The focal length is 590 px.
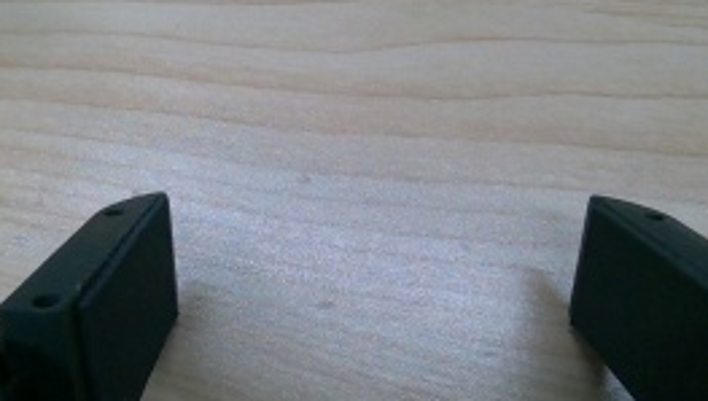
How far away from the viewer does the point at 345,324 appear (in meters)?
0.10

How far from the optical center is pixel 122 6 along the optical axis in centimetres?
13.7

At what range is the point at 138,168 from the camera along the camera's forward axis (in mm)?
115

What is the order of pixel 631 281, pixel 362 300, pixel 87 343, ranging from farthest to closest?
pixel 362 300
pixel 631 281
pixel 87 343

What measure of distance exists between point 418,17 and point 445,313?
0.237ft

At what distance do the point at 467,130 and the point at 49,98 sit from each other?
0.09 meters

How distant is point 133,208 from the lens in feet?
0.26

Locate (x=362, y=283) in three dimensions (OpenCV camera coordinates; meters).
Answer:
(0.001, 0.015, 0.105)

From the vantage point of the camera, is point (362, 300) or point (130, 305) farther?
point (362, 300)

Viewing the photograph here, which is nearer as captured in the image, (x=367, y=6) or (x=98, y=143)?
(x=98, y=143)

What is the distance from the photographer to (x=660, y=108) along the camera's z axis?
128mm

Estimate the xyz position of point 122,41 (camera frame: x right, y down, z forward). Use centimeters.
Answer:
(-5.3, -3.6, 13.2)

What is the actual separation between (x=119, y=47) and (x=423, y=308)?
8.9cm

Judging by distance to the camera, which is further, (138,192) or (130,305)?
(138,192)

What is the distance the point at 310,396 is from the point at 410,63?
0.07m

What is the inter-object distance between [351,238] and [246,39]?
55 millimetres

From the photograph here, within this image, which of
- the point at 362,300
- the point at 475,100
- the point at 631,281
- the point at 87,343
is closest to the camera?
the point at 87,343

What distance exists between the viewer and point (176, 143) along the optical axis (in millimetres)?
118

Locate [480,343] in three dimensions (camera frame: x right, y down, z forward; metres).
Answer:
(0.021, 0.024, 0.100)

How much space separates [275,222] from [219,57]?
4.4 centimetres

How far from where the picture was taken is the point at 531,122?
12.5 centimetres

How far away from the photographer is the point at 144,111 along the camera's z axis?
0.12m

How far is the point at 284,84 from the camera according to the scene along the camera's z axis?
0.13m
